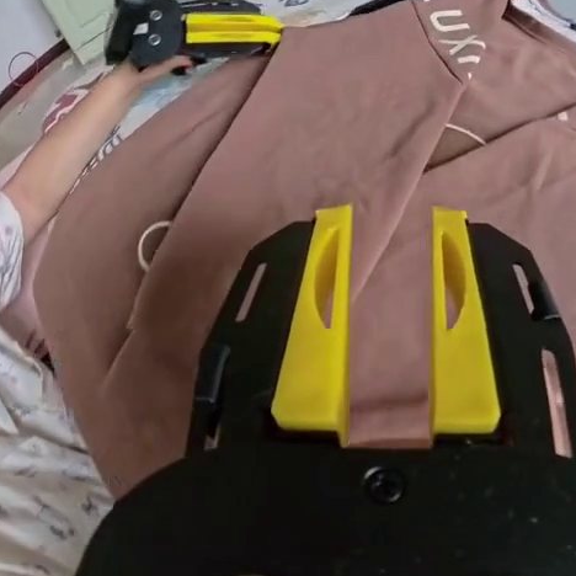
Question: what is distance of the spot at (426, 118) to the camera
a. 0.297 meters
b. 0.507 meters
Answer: a.

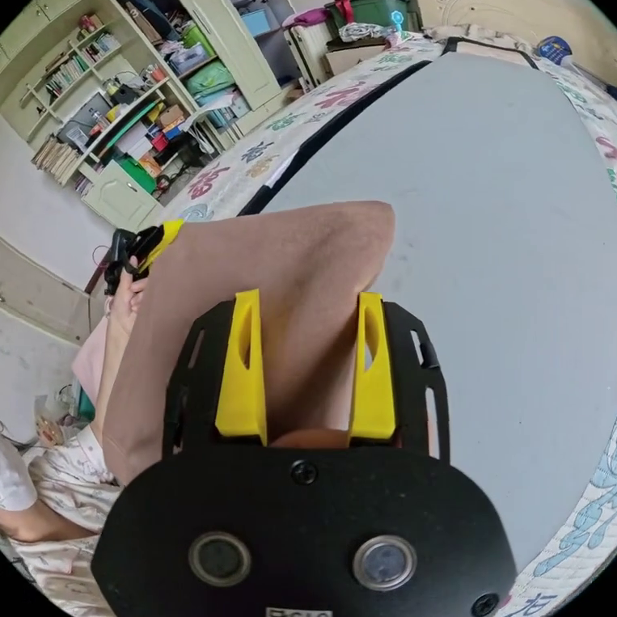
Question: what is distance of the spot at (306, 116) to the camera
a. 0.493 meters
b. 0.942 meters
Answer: a.

